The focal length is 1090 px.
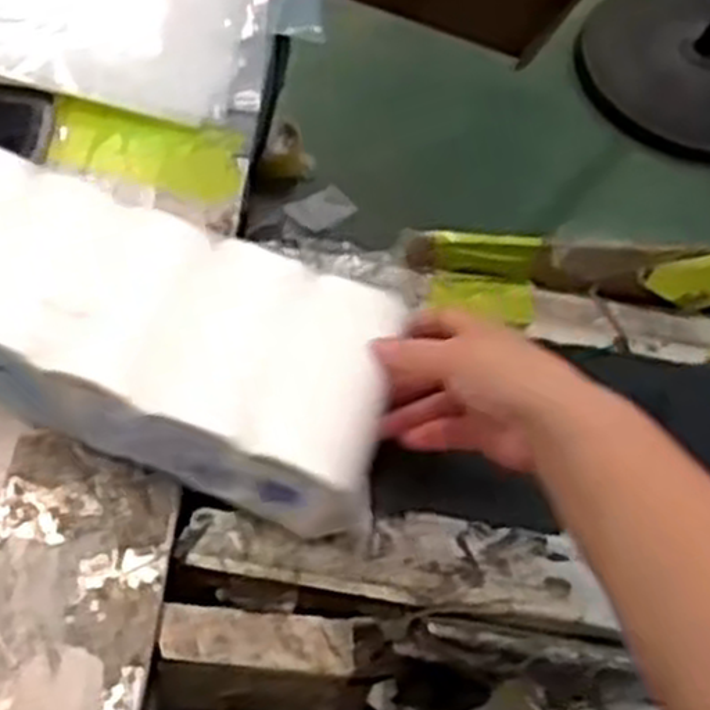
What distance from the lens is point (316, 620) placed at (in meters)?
0.650

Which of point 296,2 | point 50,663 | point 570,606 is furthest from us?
point 296,2

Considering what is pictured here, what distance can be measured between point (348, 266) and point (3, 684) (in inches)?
13.93

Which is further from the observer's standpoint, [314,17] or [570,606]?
[314,17]

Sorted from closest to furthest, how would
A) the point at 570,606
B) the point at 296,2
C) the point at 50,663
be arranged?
the point at 50,663 → the point at 570,606 → the point at 296,2

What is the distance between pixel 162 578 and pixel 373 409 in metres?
0.161

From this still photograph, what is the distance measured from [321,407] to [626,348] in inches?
10.39

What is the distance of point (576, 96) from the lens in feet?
6.513

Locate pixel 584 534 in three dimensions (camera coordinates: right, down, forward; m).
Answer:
(0.103, 0.083, 0.543)

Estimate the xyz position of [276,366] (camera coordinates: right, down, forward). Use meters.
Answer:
(-0.046, 0.006, 0.619)

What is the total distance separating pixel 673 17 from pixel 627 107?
0.543 feet

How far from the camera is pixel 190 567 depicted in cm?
65.8

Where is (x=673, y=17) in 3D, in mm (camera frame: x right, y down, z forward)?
(533, -582, 1956)

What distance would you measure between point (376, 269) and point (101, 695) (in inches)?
13.27

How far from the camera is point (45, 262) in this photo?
0.628m

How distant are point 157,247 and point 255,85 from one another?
0.262m

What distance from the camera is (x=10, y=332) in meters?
0.606

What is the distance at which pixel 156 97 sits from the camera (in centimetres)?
79.9

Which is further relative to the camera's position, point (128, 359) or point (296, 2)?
point (296, 2)

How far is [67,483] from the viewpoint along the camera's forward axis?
0.661m

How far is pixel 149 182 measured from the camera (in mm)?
777

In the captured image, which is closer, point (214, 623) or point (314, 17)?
point (214, 623)

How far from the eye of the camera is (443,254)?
769 mm
